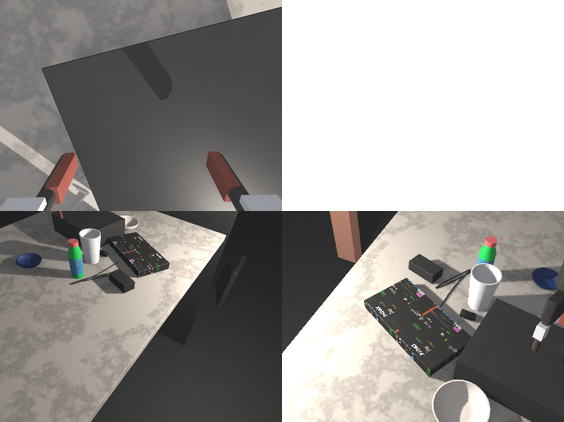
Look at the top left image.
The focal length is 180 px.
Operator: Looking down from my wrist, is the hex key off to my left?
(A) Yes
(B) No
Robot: A
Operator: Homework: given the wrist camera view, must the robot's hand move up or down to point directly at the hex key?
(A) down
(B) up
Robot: A
